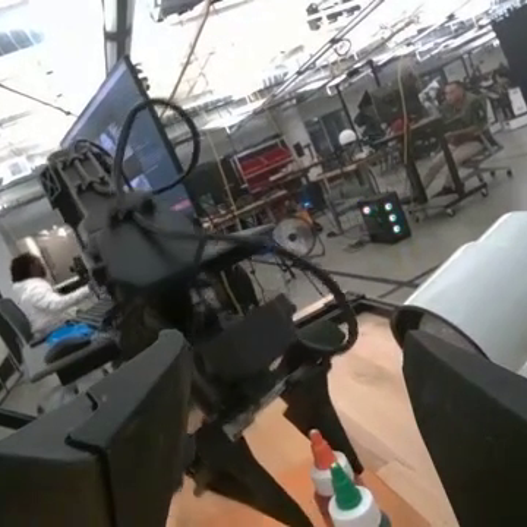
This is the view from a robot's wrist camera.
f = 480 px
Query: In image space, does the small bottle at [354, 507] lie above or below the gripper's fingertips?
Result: The small bottle at [354, 507] appears below the gripper's fingertips in the photo.
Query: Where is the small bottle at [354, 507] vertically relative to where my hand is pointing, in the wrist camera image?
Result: Target offset 164mm down.
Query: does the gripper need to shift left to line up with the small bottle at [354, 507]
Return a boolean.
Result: False
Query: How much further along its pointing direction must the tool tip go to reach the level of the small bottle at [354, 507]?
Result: About 105mm, forward only.
